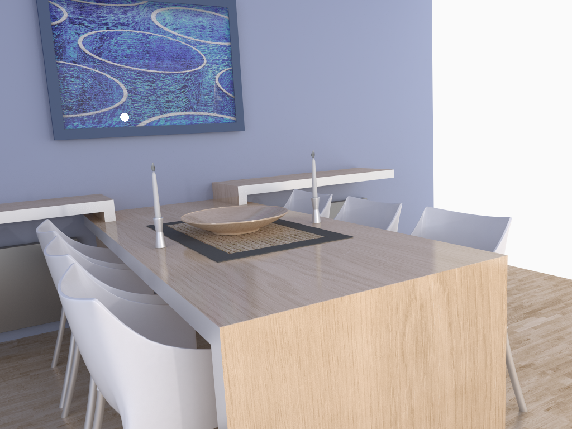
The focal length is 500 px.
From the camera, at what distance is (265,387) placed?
3.98 feet

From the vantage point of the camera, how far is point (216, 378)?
1200 mm

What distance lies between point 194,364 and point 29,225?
2204 millimetres

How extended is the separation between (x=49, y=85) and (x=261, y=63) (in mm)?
1459

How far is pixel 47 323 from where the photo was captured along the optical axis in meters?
3.13

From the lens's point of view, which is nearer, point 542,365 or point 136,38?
point 542,365

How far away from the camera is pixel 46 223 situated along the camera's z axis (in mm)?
2498

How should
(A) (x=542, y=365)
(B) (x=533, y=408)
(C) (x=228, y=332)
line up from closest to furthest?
1. (C) (x=228, y=332)
2. (B) (x=533, y=408)
3. (A) (x=542, y=365)

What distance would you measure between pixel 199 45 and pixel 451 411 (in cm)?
273

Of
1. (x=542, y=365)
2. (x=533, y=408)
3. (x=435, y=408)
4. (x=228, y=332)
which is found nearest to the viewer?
(x=228, y=332)

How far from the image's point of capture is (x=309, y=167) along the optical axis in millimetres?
3945

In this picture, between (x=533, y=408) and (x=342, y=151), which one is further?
(x=342, y=151)

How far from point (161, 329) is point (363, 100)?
118 inches

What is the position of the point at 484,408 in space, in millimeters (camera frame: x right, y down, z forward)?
(657, 643, 1640)

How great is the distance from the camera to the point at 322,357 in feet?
4.22

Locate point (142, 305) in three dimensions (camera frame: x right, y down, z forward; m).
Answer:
(-0.48, 0.30, 1.64)

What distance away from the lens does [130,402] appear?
1.22 m

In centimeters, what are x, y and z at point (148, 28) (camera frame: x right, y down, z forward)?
(-88, -119, 317)

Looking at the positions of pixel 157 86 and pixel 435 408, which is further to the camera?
pixel 157 86

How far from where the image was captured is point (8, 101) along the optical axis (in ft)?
9.48

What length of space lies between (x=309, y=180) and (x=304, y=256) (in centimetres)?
171

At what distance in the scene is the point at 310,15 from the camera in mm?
3800

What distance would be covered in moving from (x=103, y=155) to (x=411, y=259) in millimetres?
2281
